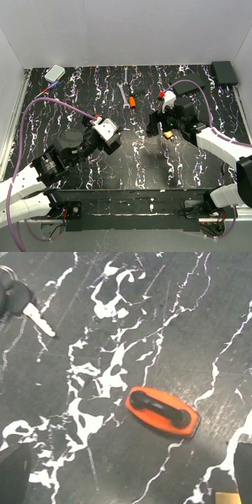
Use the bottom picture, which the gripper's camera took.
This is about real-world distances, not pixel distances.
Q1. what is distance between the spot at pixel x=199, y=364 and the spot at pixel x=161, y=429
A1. 5.1 cm

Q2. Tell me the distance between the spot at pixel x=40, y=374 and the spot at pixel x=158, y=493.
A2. 11.9 cm

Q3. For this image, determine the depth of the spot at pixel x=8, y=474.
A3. 12.6 cm

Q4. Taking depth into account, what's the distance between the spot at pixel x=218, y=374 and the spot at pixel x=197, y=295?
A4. 5.8 cm

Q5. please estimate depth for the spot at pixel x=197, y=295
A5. 25.8 cm

